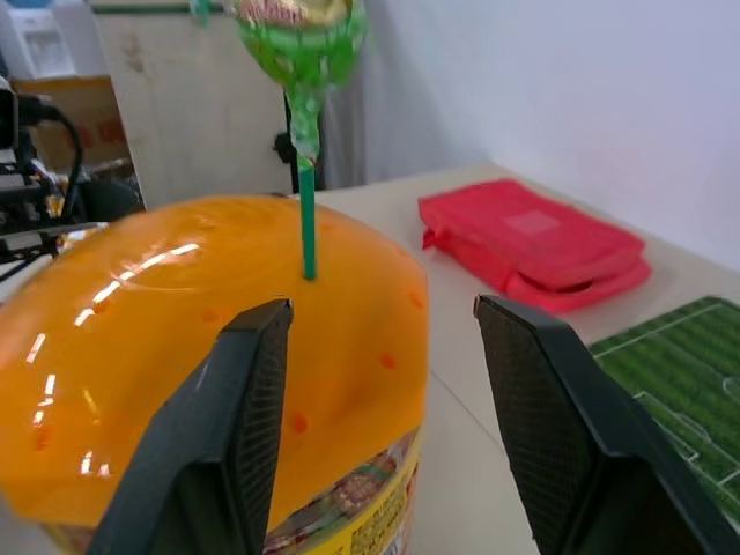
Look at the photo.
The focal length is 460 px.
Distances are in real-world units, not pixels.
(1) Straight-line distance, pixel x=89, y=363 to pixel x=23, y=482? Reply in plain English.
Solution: Taking depth into account, pixel x=89, y=363 and pixel x=23, y=482 are 0.030 meters apart.
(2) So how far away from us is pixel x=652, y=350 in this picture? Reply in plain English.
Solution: Along the camera's viewing axis, pixel x=652, y=350 is 0.405 meters out.
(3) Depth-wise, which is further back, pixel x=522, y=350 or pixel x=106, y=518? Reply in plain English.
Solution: In terms of distance to the camera, between pixel x=522, y=350 and pixel x=106, y=518 the larger belongs to pixel x=522, y=350.
